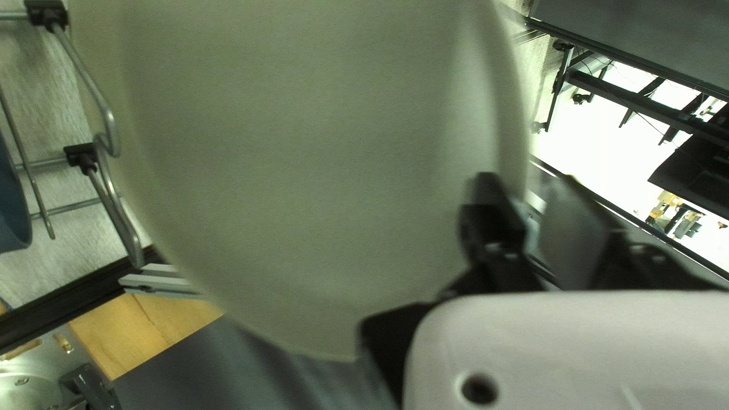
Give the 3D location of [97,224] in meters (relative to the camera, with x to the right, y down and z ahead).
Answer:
(-0.201, 0.015, 0.311)

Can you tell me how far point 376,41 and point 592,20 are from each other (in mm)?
1231

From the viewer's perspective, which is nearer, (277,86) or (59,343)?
(277,86)

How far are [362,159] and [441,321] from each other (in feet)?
0.447

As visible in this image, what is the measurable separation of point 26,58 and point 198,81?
4.76 inches

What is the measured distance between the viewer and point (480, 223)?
0.442 ft

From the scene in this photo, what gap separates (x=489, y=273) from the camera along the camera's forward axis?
0.107 metres

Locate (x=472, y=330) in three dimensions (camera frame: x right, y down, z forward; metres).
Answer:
(0.020, 0.023, 0.074)

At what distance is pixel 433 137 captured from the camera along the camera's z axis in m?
0.192

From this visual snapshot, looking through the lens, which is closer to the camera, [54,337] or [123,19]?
[123,19]

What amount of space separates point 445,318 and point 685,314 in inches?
1.75

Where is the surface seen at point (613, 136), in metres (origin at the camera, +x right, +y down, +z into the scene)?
(1.714, -0.466, 2.782)

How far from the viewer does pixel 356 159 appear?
0.205 meters

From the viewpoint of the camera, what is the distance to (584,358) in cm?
6.8

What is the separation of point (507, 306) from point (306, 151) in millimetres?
147

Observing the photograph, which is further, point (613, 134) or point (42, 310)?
point (613, 134)

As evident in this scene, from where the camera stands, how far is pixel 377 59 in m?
0.181

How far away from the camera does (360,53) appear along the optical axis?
7.12 inches

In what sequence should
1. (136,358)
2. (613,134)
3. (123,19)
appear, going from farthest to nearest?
1. (613,134)
2. (136,358)
3. (123,19)

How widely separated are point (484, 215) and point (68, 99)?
0.262 meters

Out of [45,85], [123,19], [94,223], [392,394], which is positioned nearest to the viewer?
[392,394]

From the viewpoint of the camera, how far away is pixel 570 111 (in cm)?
286.0

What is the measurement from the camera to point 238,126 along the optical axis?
0.668 feet
